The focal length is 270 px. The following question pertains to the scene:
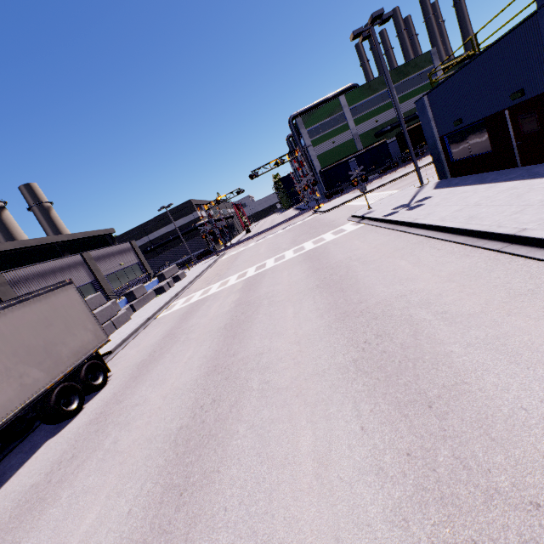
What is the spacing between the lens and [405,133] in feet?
56.7

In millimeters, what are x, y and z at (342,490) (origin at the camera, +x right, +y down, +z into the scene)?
(803, 2477, 3078)

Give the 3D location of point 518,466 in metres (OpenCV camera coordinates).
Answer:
(2.35, 1.85, 2.59)

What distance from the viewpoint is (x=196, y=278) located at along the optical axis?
28141 millimetres

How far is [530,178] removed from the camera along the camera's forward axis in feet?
31.4

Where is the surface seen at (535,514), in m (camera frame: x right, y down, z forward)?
(2.18, 2.01, 2.25)

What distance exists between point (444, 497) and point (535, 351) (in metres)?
2.38

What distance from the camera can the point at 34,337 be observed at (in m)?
8.26

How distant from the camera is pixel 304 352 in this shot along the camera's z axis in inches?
241

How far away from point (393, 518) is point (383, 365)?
225cm

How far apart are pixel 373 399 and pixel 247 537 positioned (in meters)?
2.32

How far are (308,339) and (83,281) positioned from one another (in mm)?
23124

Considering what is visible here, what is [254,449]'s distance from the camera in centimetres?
419

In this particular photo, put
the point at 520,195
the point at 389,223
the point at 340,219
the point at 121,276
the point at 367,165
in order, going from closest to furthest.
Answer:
the point at 520,195, the point at 389,223, the point at 340,219, the point at 121,276, the point at 367,165

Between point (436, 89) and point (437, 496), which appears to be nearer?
point (437, 496)

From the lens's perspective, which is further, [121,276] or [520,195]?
[121,276]

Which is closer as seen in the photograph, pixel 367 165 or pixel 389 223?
pixel 389 223

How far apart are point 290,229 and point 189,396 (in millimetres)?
28356

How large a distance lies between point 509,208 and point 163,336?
13854 mm

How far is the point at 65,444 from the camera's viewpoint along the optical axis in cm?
712

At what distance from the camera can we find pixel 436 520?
2.49 m

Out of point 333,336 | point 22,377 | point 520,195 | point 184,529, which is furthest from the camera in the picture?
point 520,195

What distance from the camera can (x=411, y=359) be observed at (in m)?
4.48
